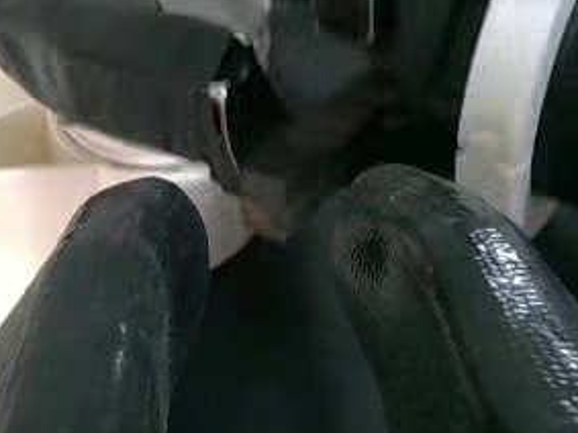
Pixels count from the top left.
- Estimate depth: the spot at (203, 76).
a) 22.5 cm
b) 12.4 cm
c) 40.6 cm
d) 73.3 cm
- b
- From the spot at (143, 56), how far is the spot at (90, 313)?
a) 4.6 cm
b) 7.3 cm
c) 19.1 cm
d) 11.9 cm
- b
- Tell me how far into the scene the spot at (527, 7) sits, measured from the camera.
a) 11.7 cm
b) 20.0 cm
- a
